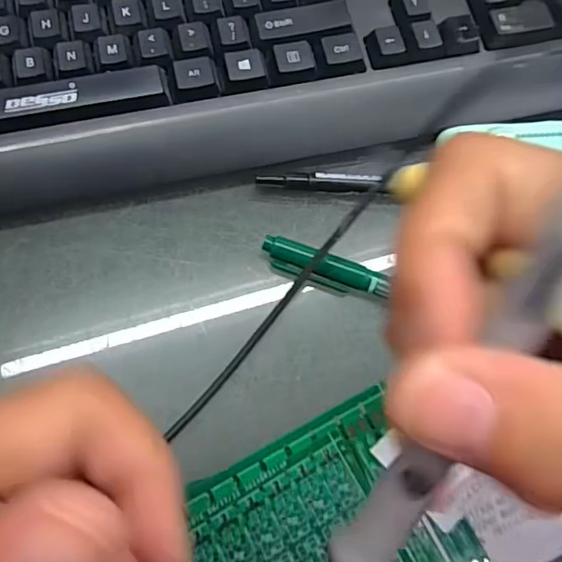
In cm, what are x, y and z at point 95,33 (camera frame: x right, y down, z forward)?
(-8.9, -11.9, 23.7)

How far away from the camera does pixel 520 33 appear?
26.8 centimetres

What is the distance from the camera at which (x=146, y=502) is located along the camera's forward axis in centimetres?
11.9

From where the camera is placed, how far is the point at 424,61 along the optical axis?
0.262 m

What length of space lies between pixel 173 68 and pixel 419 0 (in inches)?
5.08

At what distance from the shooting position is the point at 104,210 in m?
0.253

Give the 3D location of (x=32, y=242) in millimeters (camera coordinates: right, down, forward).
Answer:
(-116, -20, 243)

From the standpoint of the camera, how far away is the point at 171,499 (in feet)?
0.405

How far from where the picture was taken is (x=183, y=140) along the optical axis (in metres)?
0.249

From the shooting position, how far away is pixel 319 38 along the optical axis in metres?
0.251

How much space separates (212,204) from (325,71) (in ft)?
0.277

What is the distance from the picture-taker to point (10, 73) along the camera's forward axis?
22.8 centimetres

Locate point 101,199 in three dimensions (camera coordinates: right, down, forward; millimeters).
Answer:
(-88, -41, 253)

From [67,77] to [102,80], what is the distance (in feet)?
0.051

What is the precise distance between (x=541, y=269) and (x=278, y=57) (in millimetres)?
184

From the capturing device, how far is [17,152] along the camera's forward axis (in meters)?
0.231

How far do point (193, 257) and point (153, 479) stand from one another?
140 millimetres
